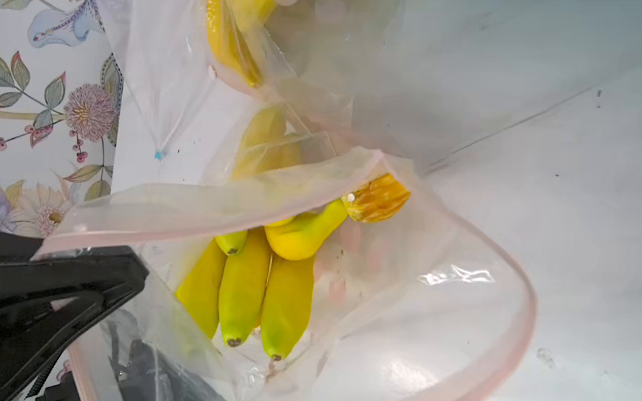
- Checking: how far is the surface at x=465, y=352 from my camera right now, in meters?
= 0.286
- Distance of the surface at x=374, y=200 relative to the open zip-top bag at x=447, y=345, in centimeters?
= 11.2
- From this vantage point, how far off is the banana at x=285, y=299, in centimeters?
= 25.6
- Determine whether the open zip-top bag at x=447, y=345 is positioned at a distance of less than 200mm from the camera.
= No.
